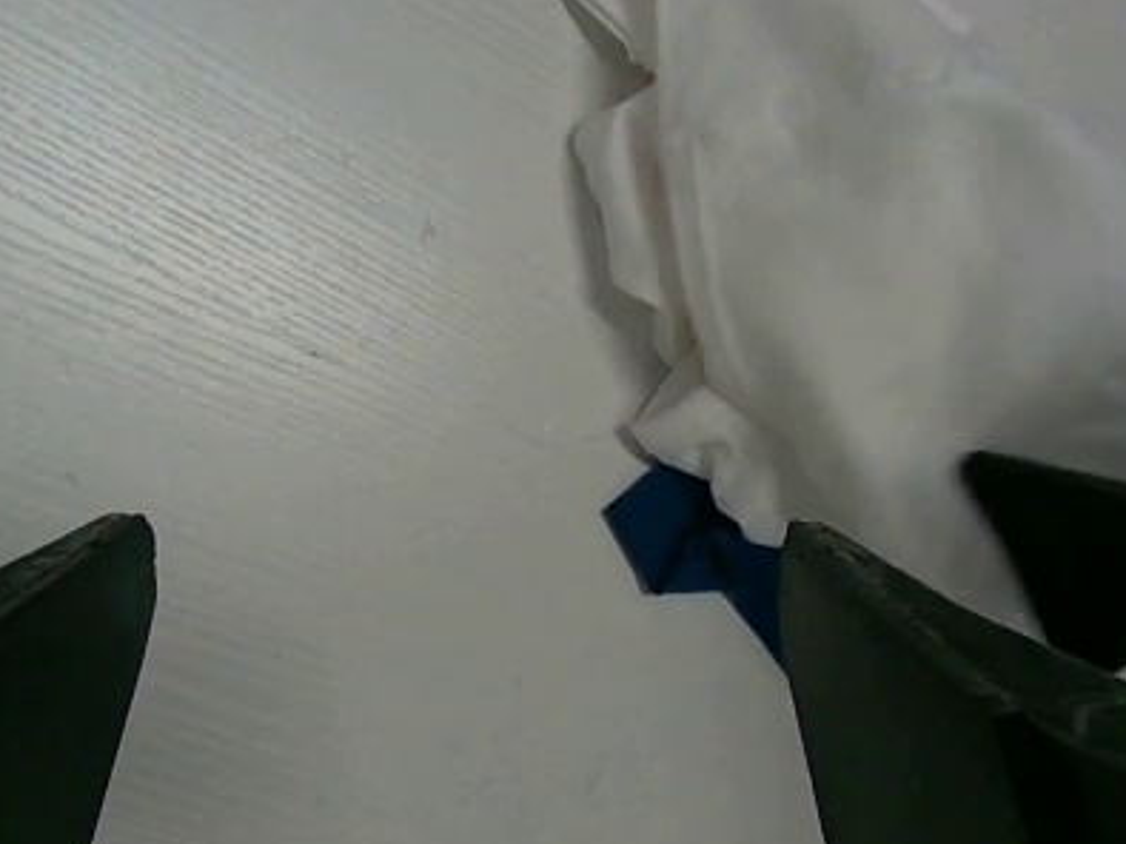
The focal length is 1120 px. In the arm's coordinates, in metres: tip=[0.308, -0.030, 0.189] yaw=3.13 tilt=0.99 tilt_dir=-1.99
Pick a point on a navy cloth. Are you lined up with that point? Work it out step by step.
Navy cloth: at (682, 548)
Going straight down, the gripper lands at: (147, 478)
Offset right in the picture ≈ 0.177 m
Offset up in the picture ≈ -0.029 m
Picture right, in the arm's axes = (cos(yaw), sin(yaw)) = (cos(3.13), sin(3.13)) = (-1.000, 0.012)
Picture up, in the arm's axes = (-sin(yaw), cos(yaw)) = (-0.012, -1.000)
Move = offset right × picture right + offset up × picture up = 0.177 × (-1.000, 0.012) + (-0.029) × (-0.012, -1.000) = (-0.177, 0.031) m
New position = tip + move = (0.308, -0.030) + (-0.177, 0.031) = (0.131, 0.001) m
Distance to move = √((-0.177)² + 0.031²) = 0.180 m
Lined up (within 0.02 m)? 0.180 ≥ 0.02, so no
